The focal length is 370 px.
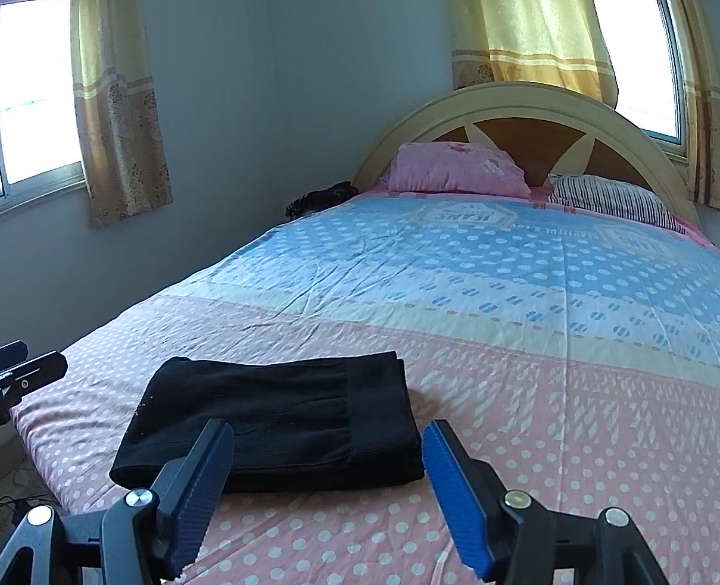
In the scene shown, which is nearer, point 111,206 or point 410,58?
point 111,206

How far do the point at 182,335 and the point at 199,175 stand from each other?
4.475ft

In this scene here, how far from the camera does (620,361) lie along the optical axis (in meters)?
0.392

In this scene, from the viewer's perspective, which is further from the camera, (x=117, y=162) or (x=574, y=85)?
(x=574, y=85)

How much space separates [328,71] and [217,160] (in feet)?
2.769

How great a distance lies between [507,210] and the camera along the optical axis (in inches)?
45.55

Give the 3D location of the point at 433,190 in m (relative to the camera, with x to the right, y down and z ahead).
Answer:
(0.298, -0.414, 1.429)

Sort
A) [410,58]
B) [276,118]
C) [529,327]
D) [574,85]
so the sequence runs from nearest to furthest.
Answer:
[529,327], [574,85], [410,58], [276,118]

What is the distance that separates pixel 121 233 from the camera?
1275 mm

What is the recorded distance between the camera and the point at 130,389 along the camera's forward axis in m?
0.398

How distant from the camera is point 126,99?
1.096m

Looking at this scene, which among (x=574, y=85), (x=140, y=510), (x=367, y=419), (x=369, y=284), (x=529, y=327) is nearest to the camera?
(x=140, y=510)

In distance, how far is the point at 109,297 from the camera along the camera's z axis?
125.1 cm

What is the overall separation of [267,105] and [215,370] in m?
2.075

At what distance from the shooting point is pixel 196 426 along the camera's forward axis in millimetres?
305

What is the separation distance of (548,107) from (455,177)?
69.6cm

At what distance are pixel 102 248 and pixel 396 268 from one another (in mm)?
1196

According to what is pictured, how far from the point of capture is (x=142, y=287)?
1.395 m

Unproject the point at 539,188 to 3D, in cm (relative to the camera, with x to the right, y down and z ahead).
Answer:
(85.0, -50.6, 155.0)

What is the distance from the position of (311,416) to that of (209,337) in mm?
272

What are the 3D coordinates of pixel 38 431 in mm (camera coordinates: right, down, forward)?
(-418, 171, 317)

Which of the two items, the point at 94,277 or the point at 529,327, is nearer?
the point at 529,327

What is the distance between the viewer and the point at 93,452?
29.7 centimetres
